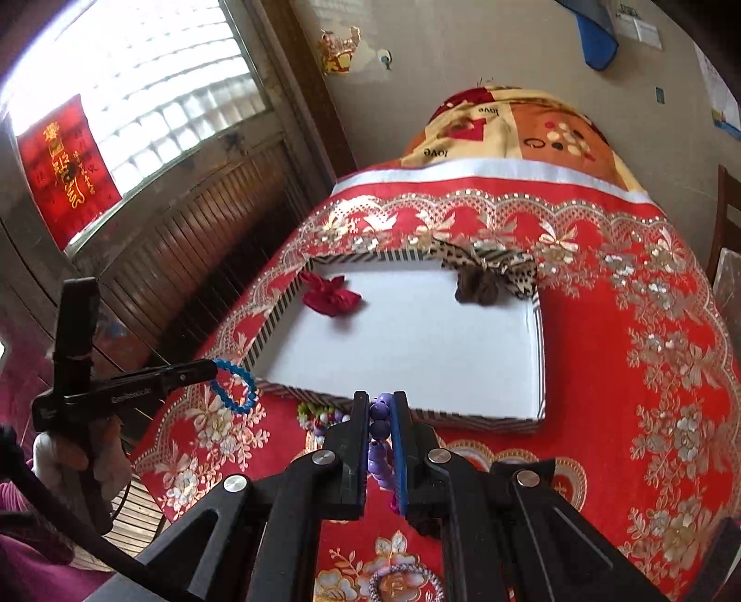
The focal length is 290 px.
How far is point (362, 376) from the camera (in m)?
0.310
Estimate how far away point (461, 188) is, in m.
0.458
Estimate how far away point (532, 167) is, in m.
0.403
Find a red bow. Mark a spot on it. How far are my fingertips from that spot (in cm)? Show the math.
Where the fingertips would meet: pixel (375, 407), depth ≈ 12.9 cm
Red bow: pixel (328, 299), depth ≈ 37.6 cm
Ahead = object depth - fingertip depth = 37.6 - 12.9 = 24.7 cm
Right of the fingertips ≈ -6.1 cm
Down from the fingertips ≈ -7.5 cm
Total distance = sqrt(ahead^2 + right^2 + down^2) = sqrt(24.7^2 + (-6.1)^2 + (-7.5)^2) = 26.5 cm
